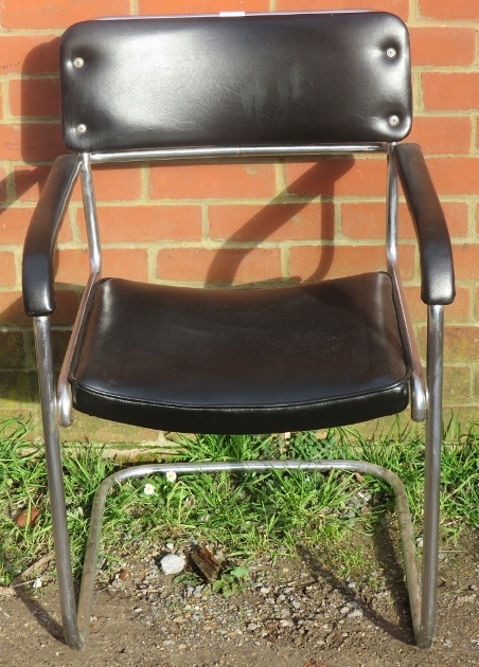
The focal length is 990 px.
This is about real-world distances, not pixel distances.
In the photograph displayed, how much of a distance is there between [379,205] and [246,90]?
0.44 meters

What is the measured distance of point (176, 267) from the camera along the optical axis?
2.35 metres

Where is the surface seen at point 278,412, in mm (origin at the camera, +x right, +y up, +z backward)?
(63, -129, -1611)

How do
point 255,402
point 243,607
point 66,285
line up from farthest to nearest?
1. point 66,285
2. point 243,607
3. point 255,402

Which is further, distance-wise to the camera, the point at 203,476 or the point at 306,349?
the point at 203,476

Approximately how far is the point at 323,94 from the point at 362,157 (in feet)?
0.81

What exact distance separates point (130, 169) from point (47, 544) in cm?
87

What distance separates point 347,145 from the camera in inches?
82.6

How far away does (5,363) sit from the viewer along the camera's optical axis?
8.02 feet

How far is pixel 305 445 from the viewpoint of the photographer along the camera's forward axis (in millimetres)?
2451

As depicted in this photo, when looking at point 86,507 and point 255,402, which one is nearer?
point 255,402

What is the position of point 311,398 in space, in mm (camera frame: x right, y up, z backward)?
(117, -107, -1618)

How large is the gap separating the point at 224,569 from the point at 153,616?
0.20 meters

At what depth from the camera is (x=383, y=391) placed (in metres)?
1.62

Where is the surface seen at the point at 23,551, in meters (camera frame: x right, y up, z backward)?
(-0.48, -0.48, -2.18)

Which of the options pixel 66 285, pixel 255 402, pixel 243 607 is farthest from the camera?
pixel 66 285

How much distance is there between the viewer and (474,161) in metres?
2.24

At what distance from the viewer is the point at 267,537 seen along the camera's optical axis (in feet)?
7.22

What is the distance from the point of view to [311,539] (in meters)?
2.19

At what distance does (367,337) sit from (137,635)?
748mm

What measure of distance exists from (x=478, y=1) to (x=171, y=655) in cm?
150

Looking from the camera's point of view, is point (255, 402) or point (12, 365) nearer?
point (255, 402)

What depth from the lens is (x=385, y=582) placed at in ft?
6.79
